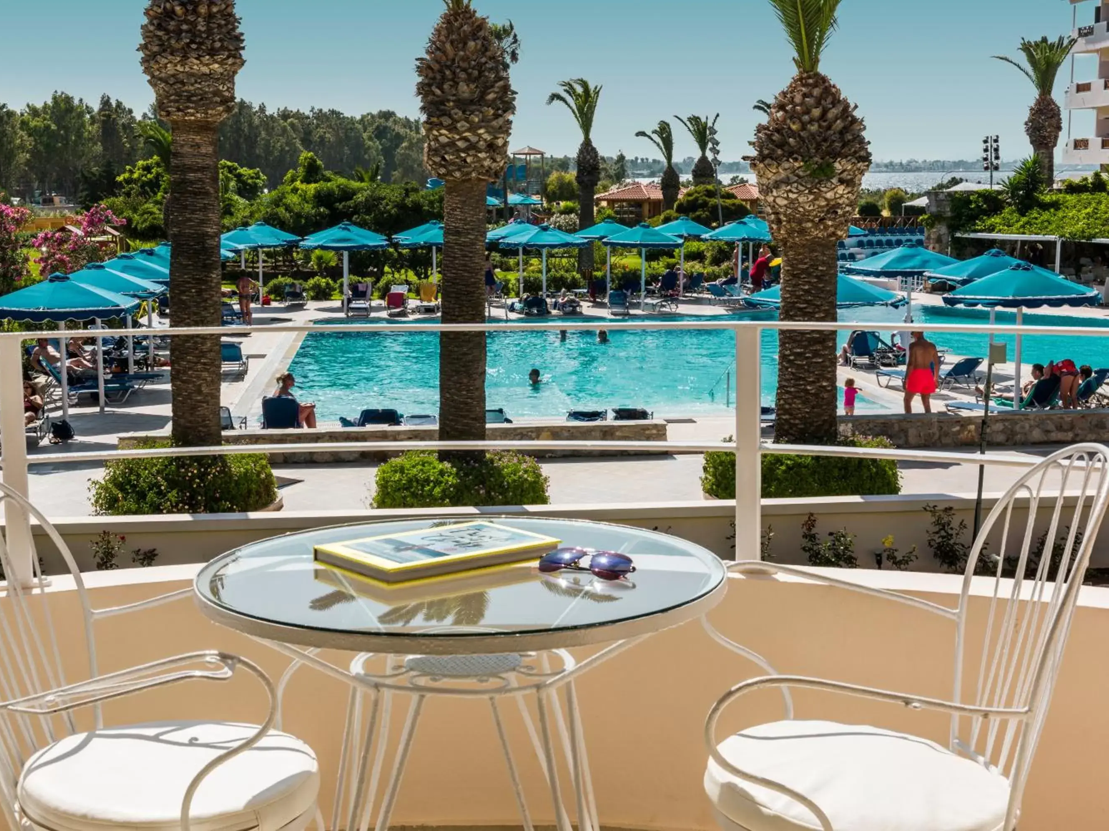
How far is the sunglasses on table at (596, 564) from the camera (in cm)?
277.7
